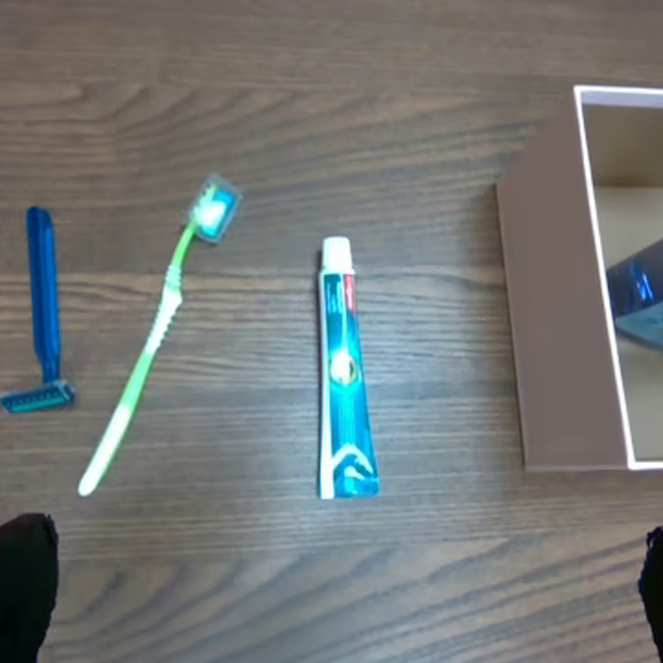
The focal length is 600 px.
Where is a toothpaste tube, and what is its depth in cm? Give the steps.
Location: (348, 479)
Endpoints: (348, 242), (348, 496)
Size in the image = 496 - 242 = 254 px
True size ≈ 14.2 cm
Distance from the camera = focal length * true size / size in the image = 600 * 14.2 / 254 = 33.5 cm
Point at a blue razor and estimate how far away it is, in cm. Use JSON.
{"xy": [50, 395], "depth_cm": 30.8}
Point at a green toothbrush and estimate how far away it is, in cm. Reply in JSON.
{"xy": [210, 214], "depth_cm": 34.4}
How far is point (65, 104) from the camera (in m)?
0.357
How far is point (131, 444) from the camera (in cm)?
31.8
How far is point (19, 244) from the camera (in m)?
0.334
